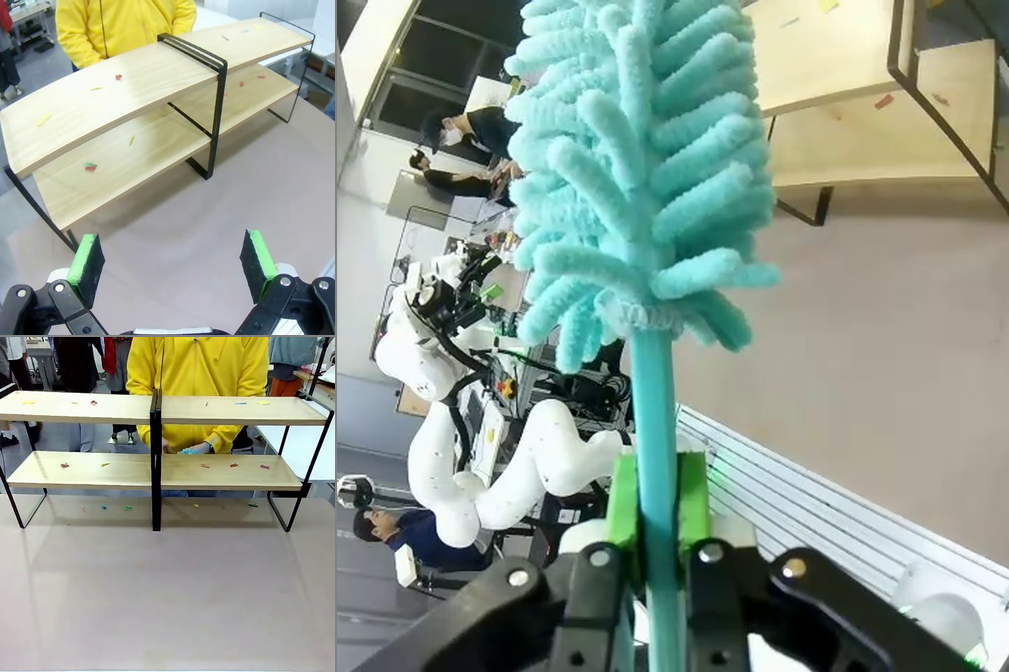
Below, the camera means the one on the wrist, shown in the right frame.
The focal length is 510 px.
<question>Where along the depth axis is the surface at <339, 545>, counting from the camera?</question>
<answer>About 3592 mm</answer>
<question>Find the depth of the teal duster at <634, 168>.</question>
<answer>About 106 mm</answer>
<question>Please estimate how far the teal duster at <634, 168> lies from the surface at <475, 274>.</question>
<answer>About 913 mm</answer>
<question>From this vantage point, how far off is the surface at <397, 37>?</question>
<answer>About 5167 mm</answer>
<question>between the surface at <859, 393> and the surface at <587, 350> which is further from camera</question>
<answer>The surface at <859, 393></answer>
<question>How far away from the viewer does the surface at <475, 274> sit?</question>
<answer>About 933 mm</answer>
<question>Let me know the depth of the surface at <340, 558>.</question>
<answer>About 3455 mm</answer>
